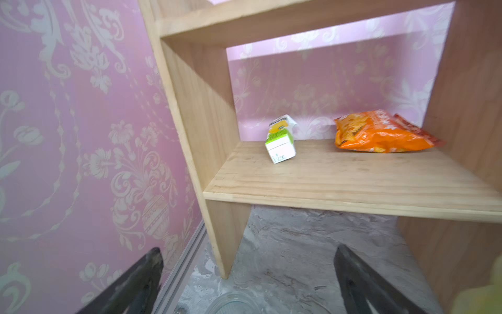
<question>How far is the small carton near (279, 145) displaced sideways from the gripper fingers?</question>
<answer>54 mm right</answer>
<question>How far does the hand need to go straight ahead to be even with the small carton?</question>
<answer>221 mm</answer>
